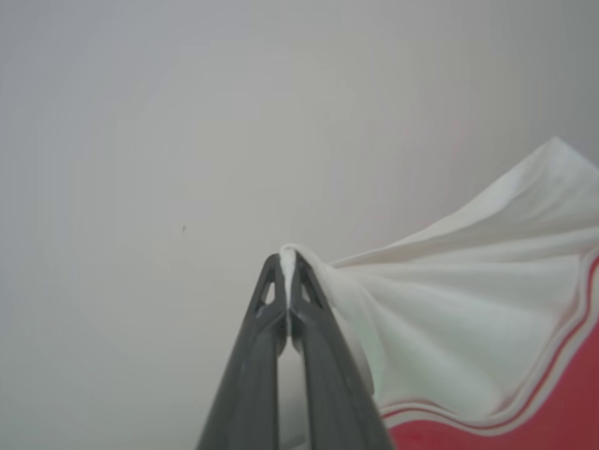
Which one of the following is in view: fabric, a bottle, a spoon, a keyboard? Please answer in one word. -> Fabric
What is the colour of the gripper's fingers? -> Dark grey
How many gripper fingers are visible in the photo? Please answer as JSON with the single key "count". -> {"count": 2}
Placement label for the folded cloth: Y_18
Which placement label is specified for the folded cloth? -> Y_18
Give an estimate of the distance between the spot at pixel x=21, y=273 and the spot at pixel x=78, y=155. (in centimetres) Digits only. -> 14.3
